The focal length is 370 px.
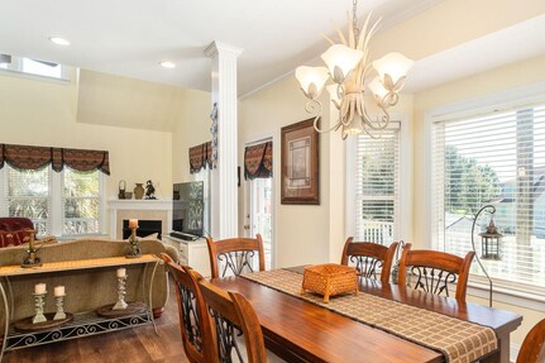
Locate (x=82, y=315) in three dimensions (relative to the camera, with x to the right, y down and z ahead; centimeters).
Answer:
(-180, 131, 382)

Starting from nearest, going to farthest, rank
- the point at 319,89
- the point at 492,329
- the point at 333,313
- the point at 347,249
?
the point at 492,329 < the point at 333,313 < the point at 319,89 < the point at 347,249

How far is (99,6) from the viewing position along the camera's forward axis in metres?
2.99

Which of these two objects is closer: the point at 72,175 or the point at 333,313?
the point at 333,313

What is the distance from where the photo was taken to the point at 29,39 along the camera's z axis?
3657 millimetres

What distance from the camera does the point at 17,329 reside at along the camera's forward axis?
333cm

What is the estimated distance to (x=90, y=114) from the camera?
7.57 metres

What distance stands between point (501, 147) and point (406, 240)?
3.95 ft

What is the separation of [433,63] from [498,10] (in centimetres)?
62

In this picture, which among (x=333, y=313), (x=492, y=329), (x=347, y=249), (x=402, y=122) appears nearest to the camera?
(x=492, y=329)

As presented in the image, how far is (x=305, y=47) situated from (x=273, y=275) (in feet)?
7.10

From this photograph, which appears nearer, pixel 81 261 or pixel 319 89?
pixel 319 89

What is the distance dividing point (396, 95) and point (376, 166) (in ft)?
6.17

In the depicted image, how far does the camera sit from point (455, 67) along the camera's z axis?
278 cm

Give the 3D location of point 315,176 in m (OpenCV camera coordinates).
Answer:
(0.45, -0.05, 3.74)

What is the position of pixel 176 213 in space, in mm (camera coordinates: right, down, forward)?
(-1547, 537, 6395)

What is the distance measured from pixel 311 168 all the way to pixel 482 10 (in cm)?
206

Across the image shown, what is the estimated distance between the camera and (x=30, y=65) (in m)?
7.38

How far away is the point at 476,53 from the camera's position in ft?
8.18

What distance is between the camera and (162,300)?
403cm

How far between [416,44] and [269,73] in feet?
6.29

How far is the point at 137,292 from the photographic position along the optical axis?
3957 millimetres

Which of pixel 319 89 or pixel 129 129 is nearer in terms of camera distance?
pixel 319 89
